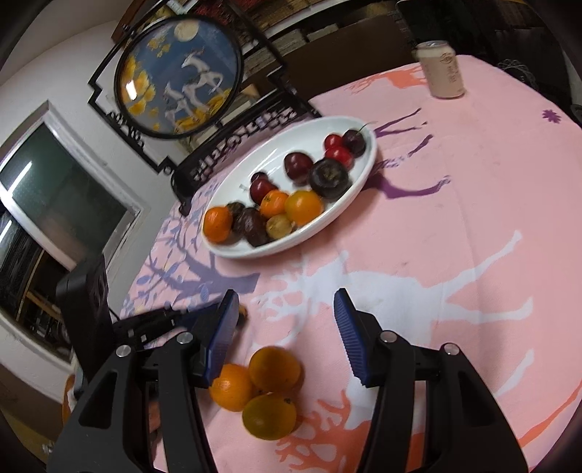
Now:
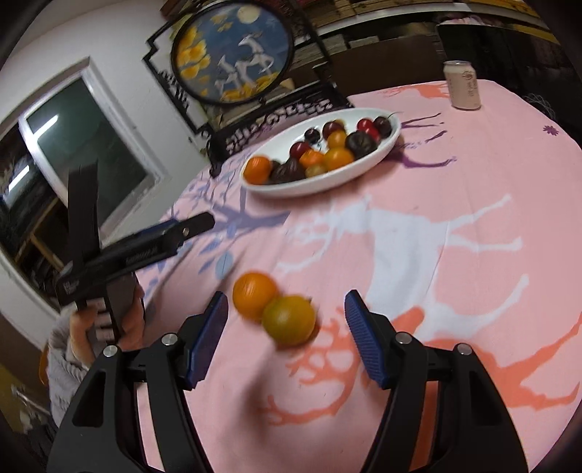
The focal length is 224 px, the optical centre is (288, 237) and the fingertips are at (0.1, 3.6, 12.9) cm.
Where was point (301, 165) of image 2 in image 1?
[262, 216]
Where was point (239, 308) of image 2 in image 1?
[221, 403]
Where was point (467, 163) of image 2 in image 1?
[463, 182]
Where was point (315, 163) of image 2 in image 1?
[277, 213]
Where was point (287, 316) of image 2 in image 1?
[264, 423]
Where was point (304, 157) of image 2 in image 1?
[265, 203]
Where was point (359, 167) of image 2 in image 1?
[330, 214]
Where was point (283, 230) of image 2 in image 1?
[255, 299]
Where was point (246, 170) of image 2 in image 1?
[205, 225]
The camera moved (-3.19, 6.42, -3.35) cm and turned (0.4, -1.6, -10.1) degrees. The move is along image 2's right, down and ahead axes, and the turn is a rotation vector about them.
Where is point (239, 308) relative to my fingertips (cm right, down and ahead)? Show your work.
In image 1: (221, 403)
Lens distortion: too large to triangulate
Depth by eye ≈ 16.3 cm
Right of the camera ≈ -3.7 cm
Down from the camera ≈ 5.4 cm
From the fingertips = (right, down, depth) - fingertips = (-3.7, 5.4, 16.3) - (0.1, 3.6, 12.9) = (-3.8, 1.8, 3.4) cm
Between the fingers? no
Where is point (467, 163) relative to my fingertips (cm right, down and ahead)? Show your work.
In image 1: (463, 182)
Lens distortion: too large to triangulate
Depth by eye ≈ 17.8 cm
Right of the camera ≈ 19.9 cm
Down from the camera ≈ -8.2 cm
From the fingertips = (right, down, depth) - fingertips = (19.9, -8.2, 17.8) - (0.1, 3.6, 12.9) = (19.8, -11.8, 4.9) cm
Between the fingers? no
